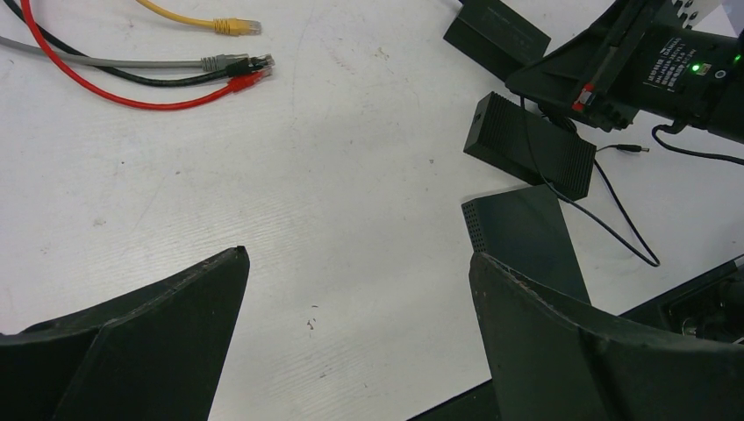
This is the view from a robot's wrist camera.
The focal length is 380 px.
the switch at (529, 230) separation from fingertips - 28.1 centimeters.
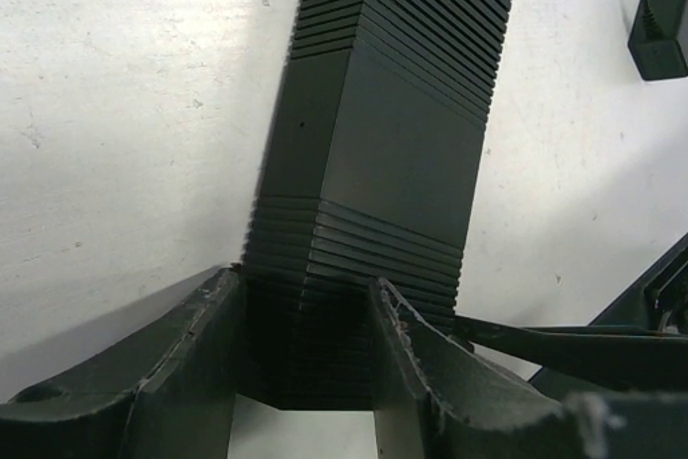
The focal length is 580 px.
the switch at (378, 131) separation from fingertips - 4.4 centimeters.
